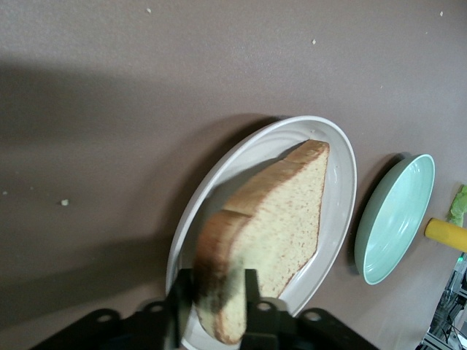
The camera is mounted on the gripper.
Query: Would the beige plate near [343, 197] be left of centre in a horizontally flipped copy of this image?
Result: Yes.
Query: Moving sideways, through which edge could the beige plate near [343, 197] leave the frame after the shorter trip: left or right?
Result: Right.
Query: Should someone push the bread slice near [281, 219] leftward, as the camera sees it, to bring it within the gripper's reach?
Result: Yes.
